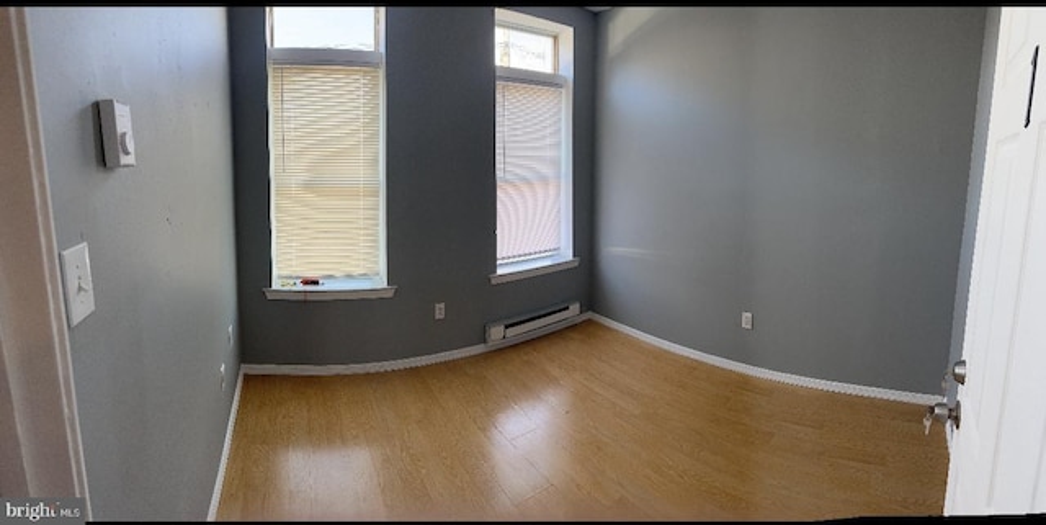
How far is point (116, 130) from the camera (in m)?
0.73
